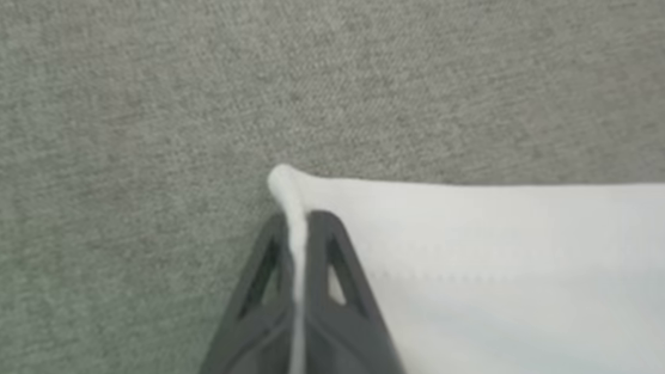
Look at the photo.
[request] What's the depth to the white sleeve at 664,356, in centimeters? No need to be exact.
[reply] 11
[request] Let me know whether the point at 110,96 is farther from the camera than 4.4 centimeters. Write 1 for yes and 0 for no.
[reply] 1
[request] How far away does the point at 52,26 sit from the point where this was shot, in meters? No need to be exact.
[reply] 0.11
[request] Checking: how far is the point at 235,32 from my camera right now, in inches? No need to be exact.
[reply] 5
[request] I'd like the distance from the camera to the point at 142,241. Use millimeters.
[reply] 99
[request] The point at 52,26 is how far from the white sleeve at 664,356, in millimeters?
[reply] 133
